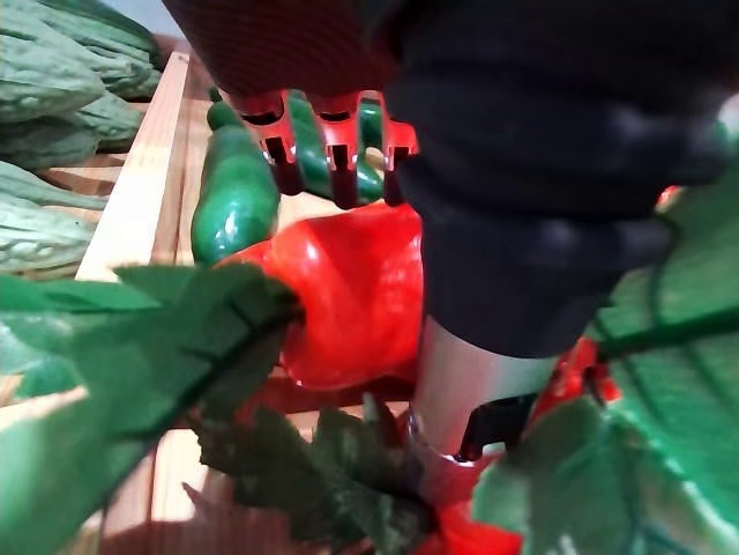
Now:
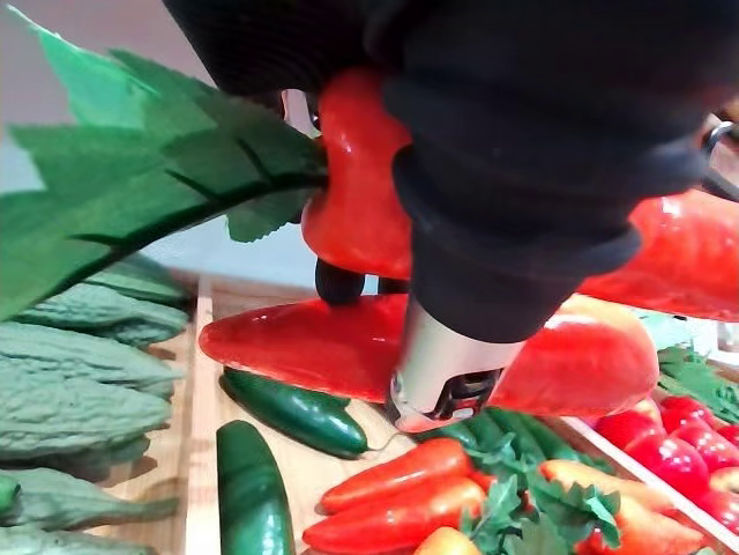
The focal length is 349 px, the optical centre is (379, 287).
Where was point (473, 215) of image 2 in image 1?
on the gripper
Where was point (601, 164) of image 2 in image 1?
on the gripper
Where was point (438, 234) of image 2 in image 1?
on the gripper
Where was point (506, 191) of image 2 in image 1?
on the gripper
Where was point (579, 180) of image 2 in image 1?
on the gripper
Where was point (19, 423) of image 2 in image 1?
out of view
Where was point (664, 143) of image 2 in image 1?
on the gripper
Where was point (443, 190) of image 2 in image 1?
on the gripper
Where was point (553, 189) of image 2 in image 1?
on the gripper
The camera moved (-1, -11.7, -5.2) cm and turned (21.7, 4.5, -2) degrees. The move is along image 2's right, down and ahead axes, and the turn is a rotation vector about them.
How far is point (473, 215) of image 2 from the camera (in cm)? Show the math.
In image 1: it moves with the camera, so can't triangulate
Estimated depth ~ 5.9 cm
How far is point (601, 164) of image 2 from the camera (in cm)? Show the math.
In image 1: it moves with the camera, so can't triangulate
Estimated depth ~ 4.9 cm
